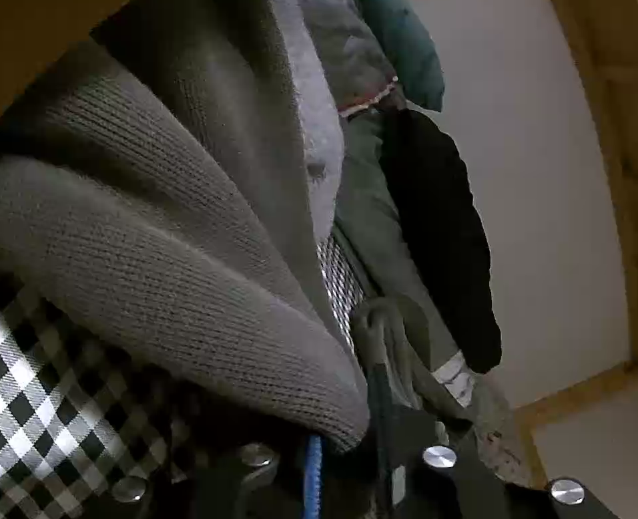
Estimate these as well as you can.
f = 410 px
The direct distance between the spot at column 523, row 85 and the black garment at pixel column 443, row 226 works out to 36.3 in.
The direct distance between the teal cushion at pixel column 403, row 32 and the spot at column 229, row 256 works out to 36.0 in.
The direct distance between the spot at column 582, row 250 and the spot at column 392, row 418 works out to 65.0 in.
The direct distance between the spot at column 622, row 267 and the spot at column 610, row 328 works out to 12.5 in.
Along the camera's viewing axis, the spot at column 392, row 418 is 3.7 in out.
The distance from the camera to the spot at column 229, row 256 is 3.5 in.
In this image, the depth of the spot at column 523, row 85 is roughly 46.9 in.
